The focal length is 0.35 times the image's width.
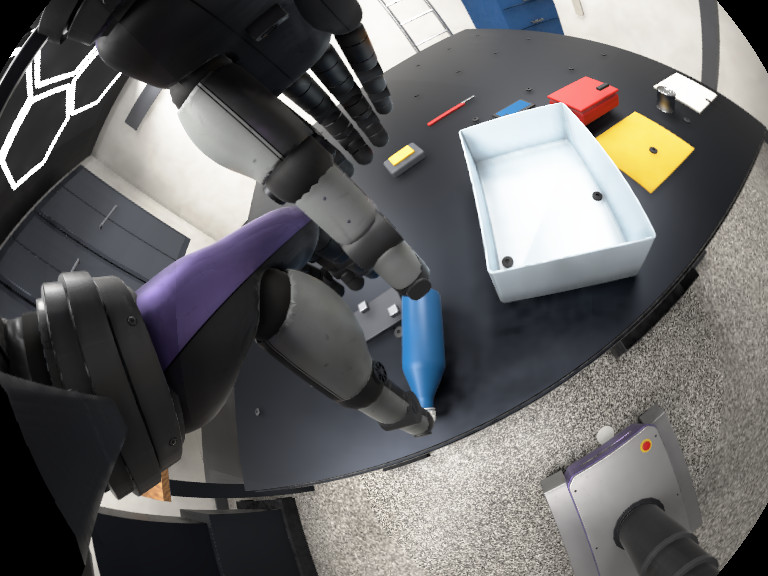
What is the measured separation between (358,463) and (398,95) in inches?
56.40

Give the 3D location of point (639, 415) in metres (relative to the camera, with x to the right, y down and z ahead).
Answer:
(1.079, 0.539, 0.650)

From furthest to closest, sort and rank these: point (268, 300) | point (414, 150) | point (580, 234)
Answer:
point (414, 150)
point (580, 234)
point (268, 300)

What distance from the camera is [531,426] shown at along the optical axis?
925mm

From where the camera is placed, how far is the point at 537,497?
749 millimetres

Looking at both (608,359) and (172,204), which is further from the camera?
(172,204)

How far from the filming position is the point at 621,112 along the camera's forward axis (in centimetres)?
38.9

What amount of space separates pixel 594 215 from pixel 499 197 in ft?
0.68

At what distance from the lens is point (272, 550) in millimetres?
942

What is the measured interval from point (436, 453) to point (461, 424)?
94.2cm

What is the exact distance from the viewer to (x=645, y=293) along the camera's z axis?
275mm

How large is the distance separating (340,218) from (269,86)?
12.7cm

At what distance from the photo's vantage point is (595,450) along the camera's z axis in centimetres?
65.1

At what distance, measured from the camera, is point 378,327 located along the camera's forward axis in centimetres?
52.6

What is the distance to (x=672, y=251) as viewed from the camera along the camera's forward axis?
257 mm

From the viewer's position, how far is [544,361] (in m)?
0.34

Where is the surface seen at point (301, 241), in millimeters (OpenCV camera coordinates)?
(-53, -30, 164)

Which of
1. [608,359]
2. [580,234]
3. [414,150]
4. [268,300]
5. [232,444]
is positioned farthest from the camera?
[232,444]

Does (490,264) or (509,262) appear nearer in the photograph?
(490,264)

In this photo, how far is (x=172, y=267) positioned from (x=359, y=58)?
0.22 metres

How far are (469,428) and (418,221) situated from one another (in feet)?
1.49

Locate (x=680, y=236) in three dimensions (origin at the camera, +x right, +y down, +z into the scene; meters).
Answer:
(0.530, -0.092, 0.251)

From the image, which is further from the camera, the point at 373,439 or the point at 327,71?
the point at 373,439
